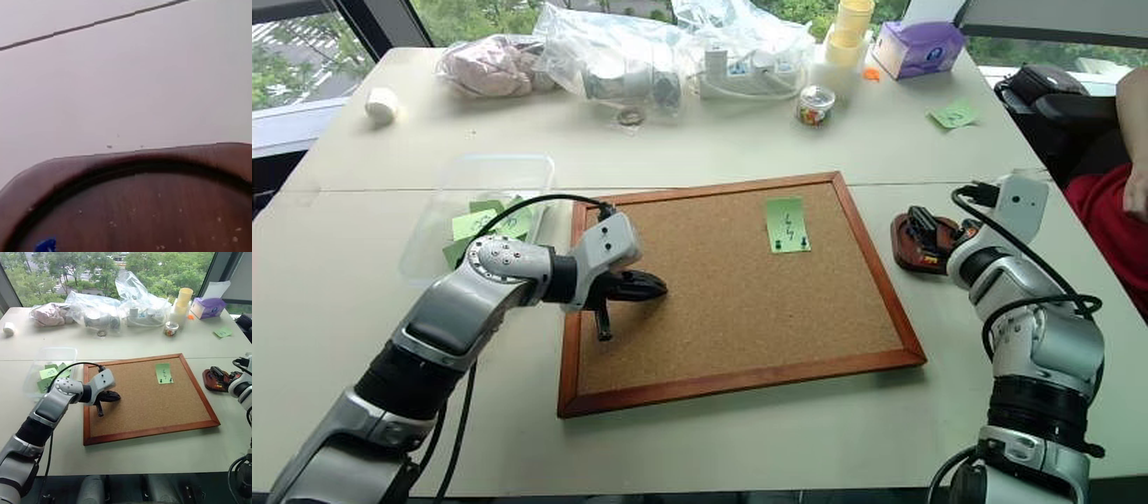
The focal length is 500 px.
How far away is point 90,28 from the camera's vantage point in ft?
0.652

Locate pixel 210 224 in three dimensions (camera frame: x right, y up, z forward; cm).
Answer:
(2.3, -2.8, 14.4)

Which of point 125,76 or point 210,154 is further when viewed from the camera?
point 125,76

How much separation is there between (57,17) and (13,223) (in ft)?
0.313

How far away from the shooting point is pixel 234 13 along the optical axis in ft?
0.641

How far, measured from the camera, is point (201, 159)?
5.96 inches

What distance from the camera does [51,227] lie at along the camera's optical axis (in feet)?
0.474

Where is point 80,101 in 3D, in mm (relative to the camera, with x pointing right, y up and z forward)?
(-16, 9, 178)

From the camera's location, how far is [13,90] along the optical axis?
0.602 ft

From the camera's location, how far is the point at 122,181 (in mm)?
152

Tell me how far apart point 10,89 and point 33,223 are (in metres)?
0.060

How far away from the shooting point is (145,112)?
0.568 ft

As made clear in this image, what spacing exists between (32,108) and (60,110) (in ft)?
0.034

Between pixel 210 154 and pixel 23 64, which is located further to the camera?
pixel 23 64

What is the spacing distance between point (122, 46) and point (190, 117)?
41mm

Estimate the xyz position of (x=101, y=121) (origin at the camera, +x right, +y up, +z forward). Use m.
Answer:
(-0.009, 0.001, 0.173)

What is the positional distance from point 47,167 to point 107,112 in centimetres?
3.3

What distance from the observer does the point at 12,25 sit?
0.668 ft

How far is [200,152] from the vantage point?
0.499 ft

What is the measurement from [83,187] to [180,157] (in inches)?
1.18
